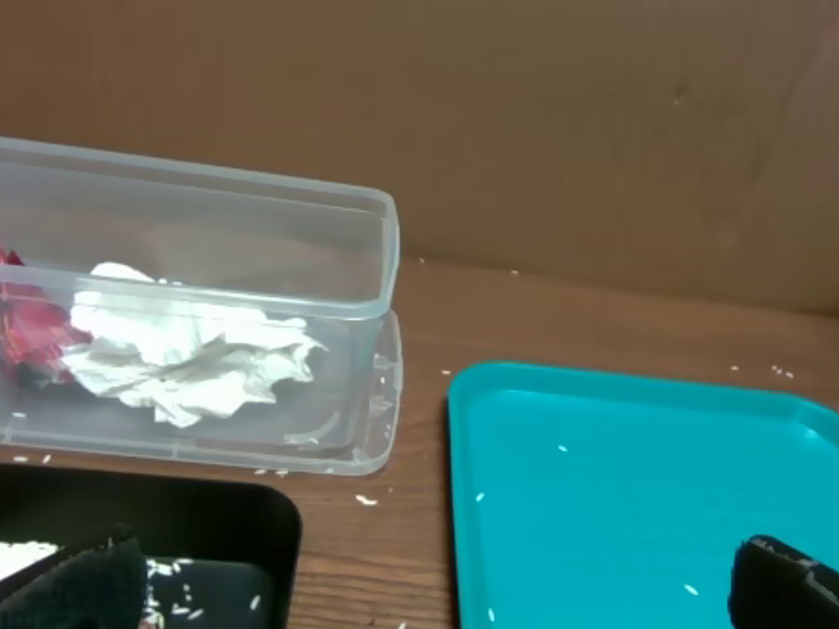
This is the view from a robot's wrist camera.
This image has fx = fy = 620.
Q1. Would the claim 'the white tissue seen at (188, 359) sits to the left of the red wrapper from the camera's view' be accurate?
A1. no

Q2. Poking the red wrapper so it moves away from the image's vertical centre line: right or left side?
A2. right

Q3. With the least rotation, the arm should get the white tissue off the edge of the image. Should the camera yaw right or left?
A3. right

